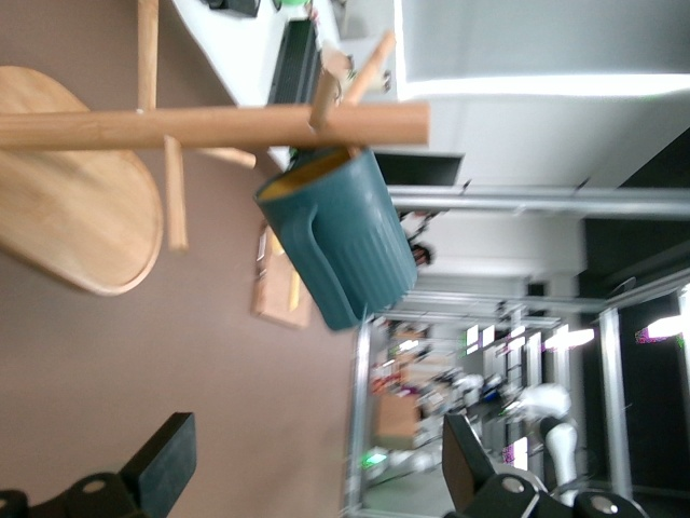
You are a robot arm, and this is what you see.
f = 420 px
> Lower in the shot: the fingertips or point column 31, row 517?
Point column 31, row 517 is lower in the shot.
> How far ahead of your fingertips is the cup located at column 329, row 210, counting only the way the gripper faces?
It's 56 millimetres.
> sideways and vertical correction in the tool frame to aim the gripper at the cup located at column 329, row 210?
It's 1 millimetre to the right and 84 millimetres up in the gripper's frame.
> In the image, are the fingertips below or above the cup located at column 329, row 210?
In the image, the fingertips are below the cup located at column 329, row 210.
